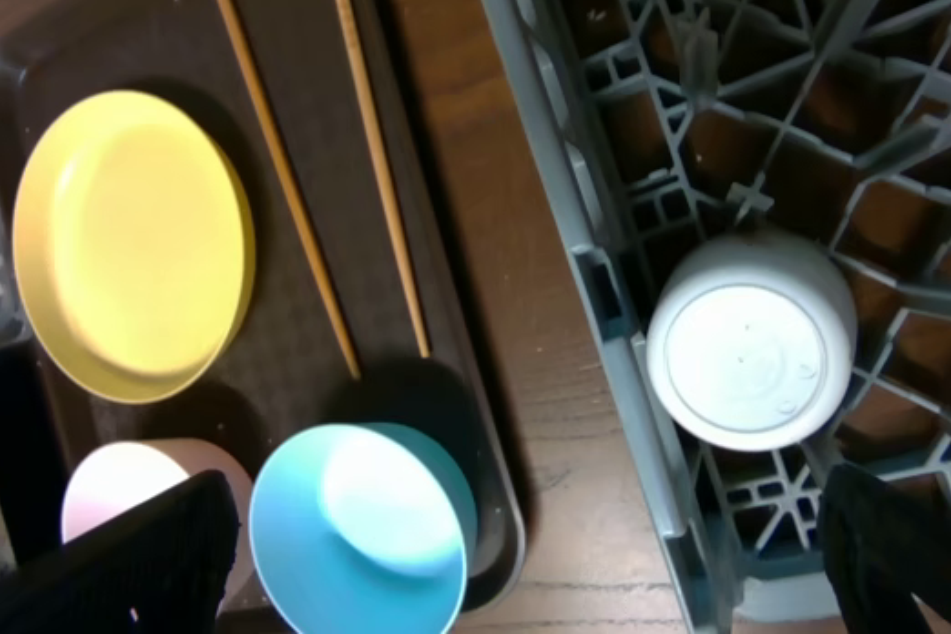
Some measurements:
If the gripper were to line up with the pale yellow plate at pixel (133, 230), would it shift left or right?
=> Should be left.
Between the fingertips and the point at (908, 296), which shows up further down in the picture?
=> The fingertips are further down in the picture.
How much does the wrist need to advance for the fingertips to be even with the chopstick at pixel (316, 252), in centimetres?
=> 23.6 cm ahead.
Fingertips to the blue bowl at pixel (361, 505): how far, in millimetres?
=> About 260 mm from the blue bowl at pixel (361, 505).
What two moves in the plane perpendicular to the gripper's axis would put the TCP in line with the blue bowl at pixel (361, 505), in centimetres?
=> In the tool frame, pointing the fingers straight at the blue bowl at pixel (361, 505) calls for a shift of 8.7 cm left and 16.7 cm down.
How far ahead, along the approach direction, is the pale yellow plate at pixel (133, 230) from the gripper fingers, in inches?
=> Looks like 10.9 in.
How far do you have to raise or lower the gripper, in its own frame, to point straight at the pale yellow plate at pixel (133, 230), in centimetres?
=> In the tool frame, the vertical correction needed to align with the pale yellow plate at pixel (133, 230) is 3.9 cm down.
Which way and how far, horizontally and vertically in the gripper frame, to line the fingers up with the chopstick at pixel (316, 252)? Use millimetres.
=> Aligning the claw with the chopstick at pixel (316, 252) in the end effector's frame takes 112 mm left and 39 mm down.
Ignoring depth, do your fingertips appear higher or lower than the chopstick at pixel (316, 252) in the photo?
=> In the photo, the fingertips appear lower than the chopstick at pixel (316, 252).
